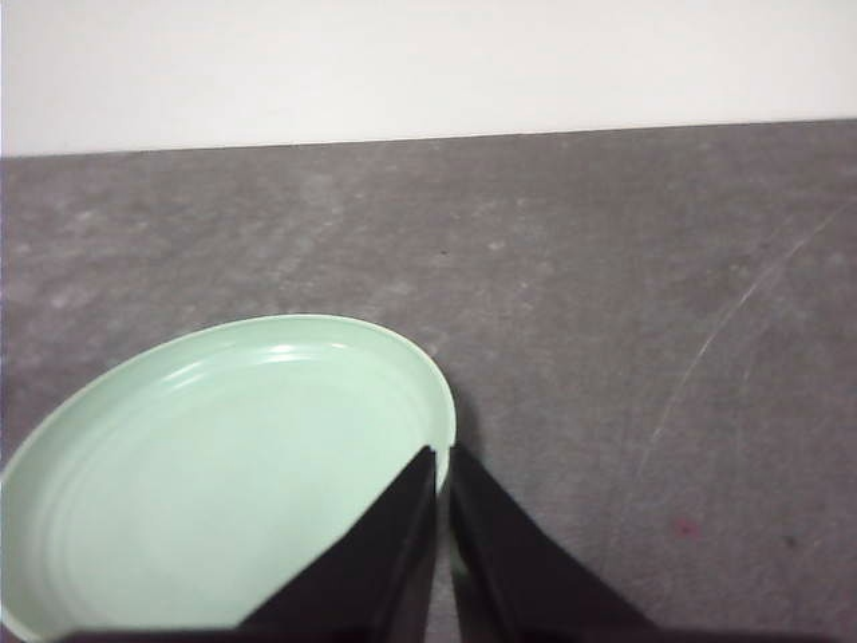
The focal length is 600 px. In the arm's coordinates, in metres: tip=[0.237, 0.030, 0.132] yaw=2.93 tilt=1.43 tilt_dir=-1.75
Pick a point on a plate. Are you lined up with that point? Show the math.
Plate: pixel (226, 469)
Going straight down, the gripper lands: below the picture
Gap right in the picture ≈ -0.119 m
Gap up in the picture ≈ 0.122 m
Picture right, in the arm's axes = (cos(yaw), sin(yaw)) = (cos(2.93), sin(2.93)) = (-0.978, 0.210)
Picture up, in the arm's axes = (-sin(yaw), cos(yaw)) = (-0.210, -0.978)
Move = gap right × picture right + gap up × picture up = -0.119 × (-0.978, 0.210) + 0.122 × (-0.210, -0.978) = (0.091, -0.144) m
Goal = tip + move = (0.237, 0.030) + (0.091, -0.144) = (0.328, -0.114) m
Length of the move = √(0.091² + (-0.144)²) = 0.170 m
Lined up (within 0.02 m)? 0.170 ≥ 0.02, so no
